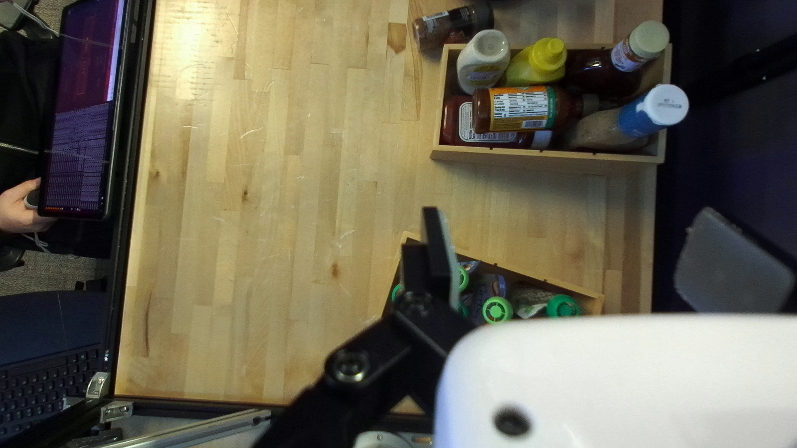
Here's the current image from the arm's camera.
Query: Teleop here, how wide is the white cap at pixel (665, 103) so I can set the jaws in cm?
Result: 4.3 cm
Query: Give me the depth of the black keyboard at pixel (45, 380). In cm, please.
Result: 80.2 cm
